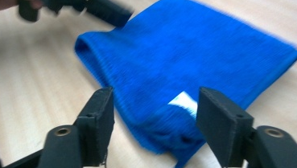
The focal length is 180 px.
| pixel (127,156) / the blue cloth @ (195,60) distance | 0.102 metres |
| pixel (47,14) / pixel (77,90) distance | 0.178 metres |
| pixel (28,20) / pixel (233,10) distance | 0.254 metres |
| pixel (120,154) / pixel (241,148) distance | 0.093 metres |
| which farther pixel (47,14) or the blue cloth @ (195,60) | Pixel (47,14) |
